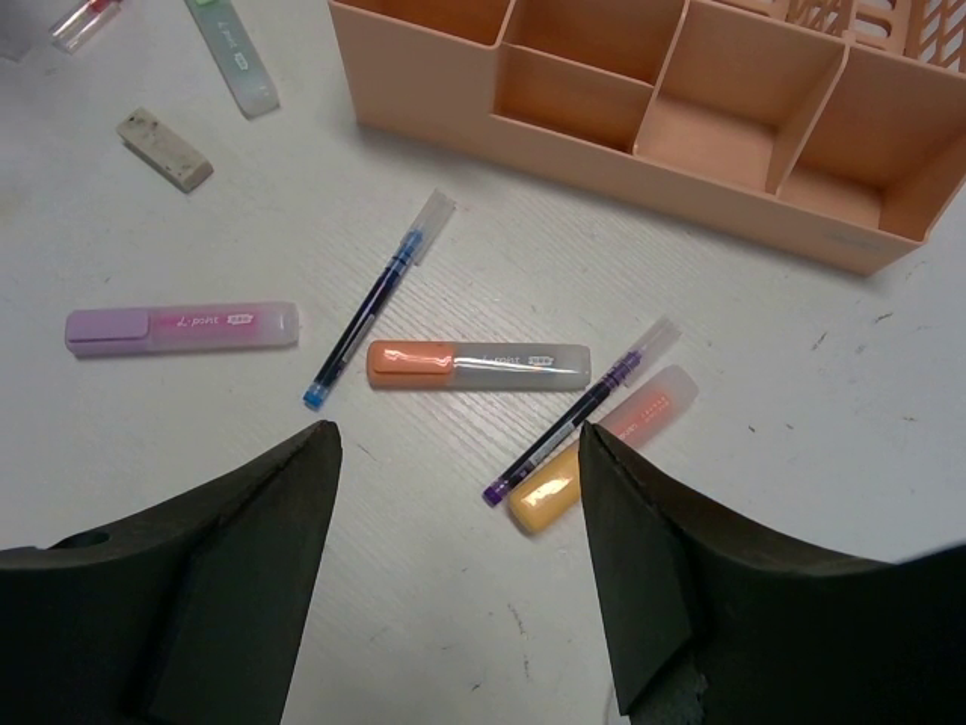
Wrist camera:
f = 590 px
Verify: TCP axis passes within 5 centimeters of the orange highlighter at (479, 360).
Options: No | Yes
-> No
